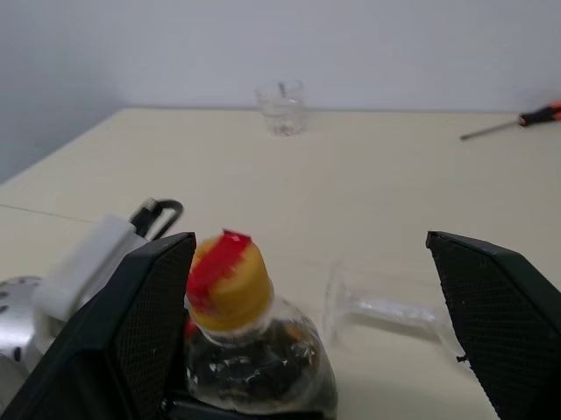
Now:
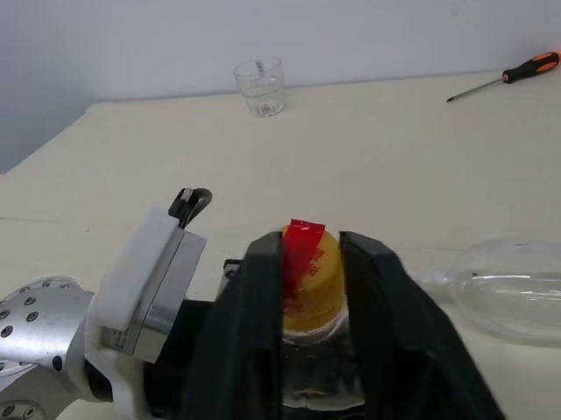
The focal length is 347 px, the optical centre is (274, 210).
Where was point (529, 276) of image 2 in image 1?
hidden
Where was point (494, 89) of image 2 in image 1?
[510, 132]
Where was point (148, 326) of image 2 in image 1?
moved
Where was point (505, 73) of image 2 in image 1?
[521, 116]
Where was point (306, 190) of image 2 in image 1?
[311, 212]
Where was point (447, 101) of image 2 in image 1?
[461, 139]
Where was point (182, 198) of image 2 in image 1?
moved
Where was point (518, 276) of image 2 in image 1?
hidden
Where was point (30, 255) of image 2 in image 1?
[43, 245]
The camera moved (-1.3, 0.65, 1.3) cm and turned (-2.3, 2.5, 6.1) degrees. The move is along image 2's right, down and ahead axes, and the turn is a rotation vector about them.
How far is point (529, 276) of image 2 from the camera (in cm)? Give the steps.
Same point in image 1: hidden, so can't triangulate
Depth by eye ≈ 23.2 cm
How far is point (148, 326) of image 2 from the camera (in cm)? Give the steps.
Same point in image 1: it moved, so can't triangulate
Depth by eye ≈ 11.8 cm
